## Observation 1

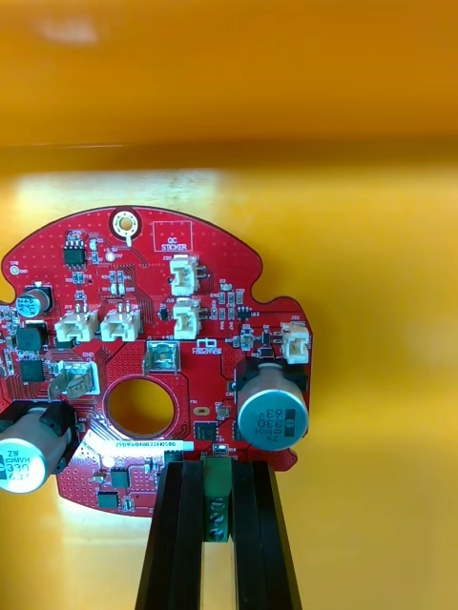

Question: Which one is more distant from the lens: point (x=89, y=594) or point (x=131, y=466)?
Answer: point (x=89, y=594)

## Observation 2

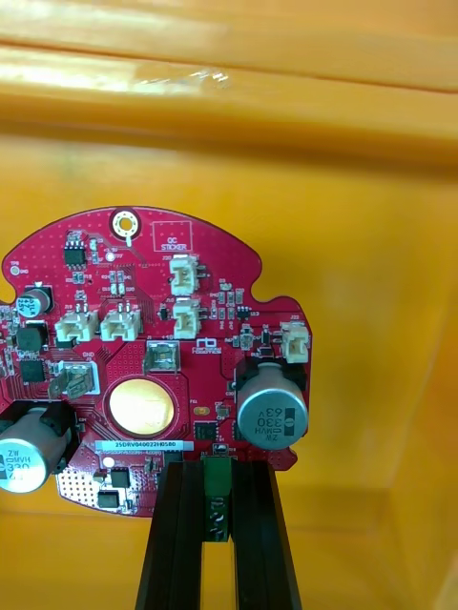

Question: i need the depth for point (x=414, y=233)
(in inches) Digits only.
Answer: 8.0

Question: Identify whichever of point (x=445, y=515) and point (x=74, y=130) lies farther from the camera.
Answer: point (x=445, y=515)

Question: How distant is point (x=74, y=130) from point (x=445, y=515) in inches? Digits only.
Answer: 11.4

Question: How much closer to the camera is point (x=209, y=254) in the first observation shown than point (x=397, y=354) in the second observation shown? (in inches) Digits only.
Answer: 5.3

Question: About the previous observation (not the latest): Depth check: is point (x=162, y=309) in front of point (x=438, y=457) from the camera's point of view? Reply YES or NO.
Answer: YES.

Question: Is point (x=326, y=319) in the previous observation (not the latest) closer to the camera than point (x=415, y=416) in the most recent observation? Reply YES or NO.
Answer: YES.

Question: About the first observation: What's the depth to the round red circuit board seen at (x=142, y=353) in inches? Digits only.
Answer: 4.0

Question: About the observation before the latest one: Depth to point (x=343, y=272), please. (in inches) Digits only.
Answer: 4.3

